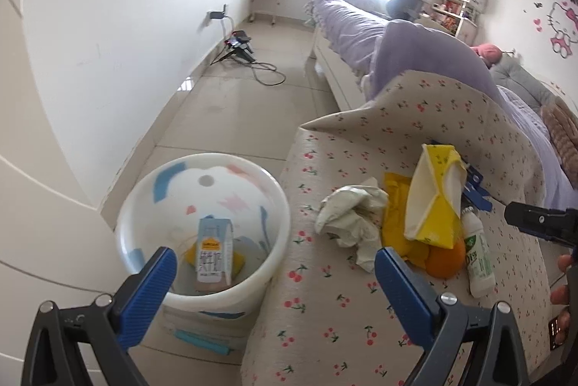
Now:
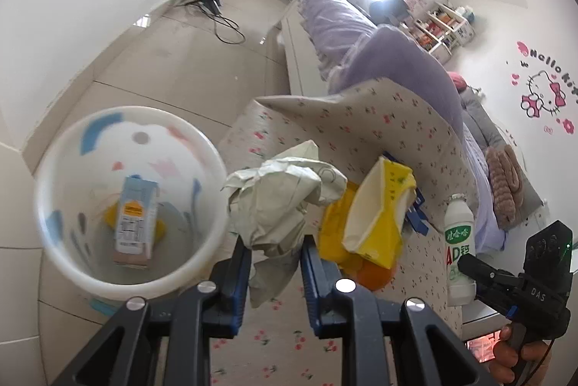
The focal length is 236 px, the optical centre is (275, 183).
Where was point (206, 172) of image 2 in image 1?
[268, 198]
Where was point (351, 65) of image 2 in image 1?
[375, 70]
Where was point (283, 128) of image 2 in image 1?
[330, 144]
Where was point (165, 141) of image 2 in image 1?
[228, 179]
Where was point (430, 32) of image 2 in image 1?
[450, 11]
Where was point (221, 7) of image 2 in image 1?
[254, 54]
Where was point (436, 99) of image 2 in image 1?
[460, 72]
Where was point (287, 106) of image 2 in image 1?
[329, 125]
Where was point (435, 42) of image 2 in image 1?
[458, 20]
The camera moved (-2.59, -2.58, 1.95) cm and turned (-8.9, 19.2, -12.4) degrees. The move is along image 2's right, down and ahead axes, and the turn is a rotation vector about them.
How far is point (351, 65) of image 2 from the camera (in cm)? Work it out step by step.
Same point in image 1: (375, 70)
Lens distortion: too large to triangulate
Depth ≈ 32.1 cm
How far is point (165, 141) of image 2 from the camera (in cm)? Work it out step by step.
Same point in image 1: (228, 179)
Lens distortion: too large to triangulate
Depth ≈ 24.3 cm
